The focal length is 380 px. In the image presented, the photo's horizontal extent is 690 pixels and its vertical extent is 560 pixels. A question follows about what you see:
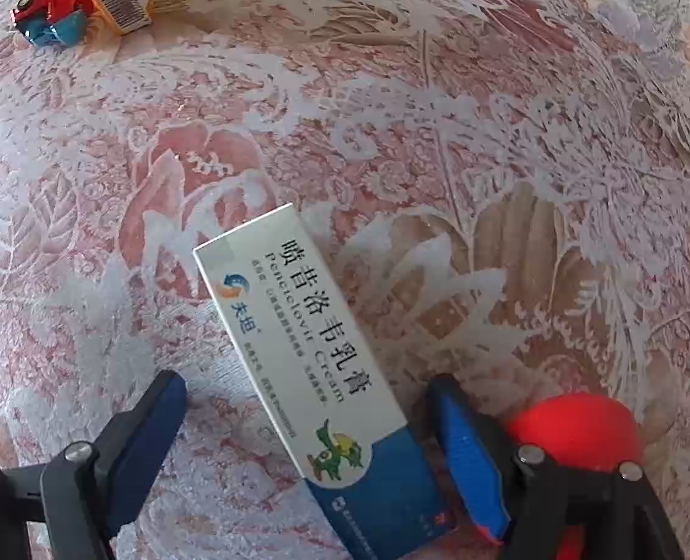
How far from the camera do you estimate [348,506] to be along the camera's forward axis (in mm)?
93

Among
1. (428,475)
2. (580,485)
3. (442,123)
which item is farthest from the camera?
(442,123)

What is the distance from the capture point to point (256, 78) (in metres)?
0.15

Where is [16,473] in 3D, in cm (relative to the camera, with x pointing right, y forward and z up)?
(-7.5, 5.4, -4.6)

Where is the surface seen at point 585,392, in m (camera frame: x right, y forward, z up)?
(0.105, 0.135, -0.048)

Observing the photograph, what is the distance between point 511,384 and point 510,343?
0.02 meters

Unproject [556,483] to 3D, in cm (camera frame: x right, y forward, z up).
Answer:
(4.8, 6.5, -4.4)

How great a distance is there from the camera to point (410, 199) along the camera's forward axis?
0.475 feet

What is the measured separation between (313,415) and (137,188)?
115 millimetres

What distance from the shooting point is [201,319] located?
127 mm

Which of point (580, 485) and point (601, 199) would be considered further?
point (601, 199)

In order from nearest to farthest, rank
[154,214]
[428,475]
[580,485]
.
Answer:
[580,485]
[428,475]
[154,214]

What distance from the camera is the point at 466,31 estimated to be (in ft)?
0.57

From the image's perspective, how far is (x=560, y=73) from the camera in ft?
0.57

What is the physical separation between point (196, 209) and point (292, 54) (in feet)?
0.30

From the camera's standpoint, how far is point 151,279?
0.13 m

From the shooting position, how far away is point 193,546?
108 millimetres

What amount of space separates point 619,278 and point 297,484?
0.554 feet

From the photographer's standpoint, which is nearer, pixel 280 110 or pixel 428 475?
pixel 428 475

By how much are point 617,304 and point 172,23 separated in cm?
27.4

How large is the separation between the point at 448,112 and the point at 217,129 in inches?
4.05

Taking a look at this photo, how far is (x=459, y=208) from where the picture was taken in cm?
14.6

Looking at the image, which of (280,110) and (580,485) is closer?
(580,485)
